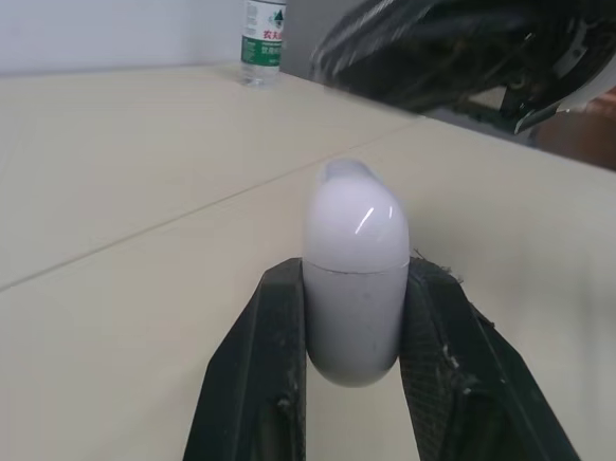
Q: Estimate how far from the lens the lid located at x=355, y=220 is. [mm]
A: 73 mm
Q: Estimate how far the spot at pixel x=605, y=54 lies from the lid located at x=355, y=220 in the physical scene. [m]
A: 0.107 m
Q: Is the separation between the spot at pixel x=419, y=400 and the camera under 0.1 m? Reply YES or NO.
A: YES
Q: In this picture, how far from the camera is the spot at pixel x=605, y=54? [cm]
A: 12.1 cm
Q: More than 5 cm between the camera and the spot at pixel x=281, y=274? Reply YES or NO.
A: YES
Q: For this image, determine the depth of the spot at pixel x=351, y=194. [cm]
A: 7.7 cm
